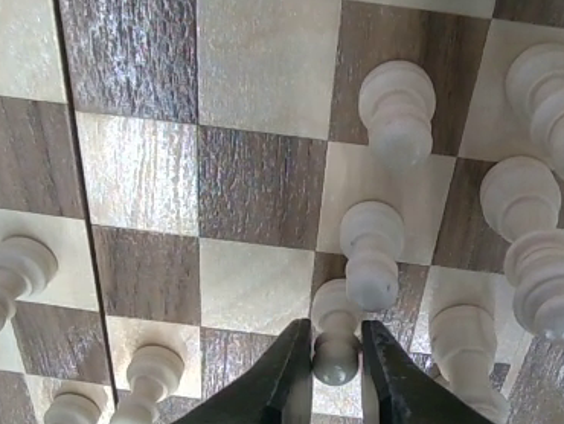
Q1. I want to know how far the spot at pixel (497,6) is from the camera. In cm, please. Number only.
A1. 12

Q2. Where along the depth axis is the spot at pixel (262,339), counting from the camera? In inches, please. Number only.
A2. 7

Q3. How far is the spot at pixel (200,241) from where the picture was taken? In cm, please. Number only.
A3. 16

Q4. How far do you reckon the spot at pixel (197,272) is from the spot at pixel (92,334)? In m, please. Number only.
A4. 0.04

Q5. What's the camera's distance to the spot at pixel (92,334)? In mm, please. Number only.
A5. 179

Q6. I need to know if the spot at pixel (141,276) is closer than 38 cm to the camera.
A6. yes

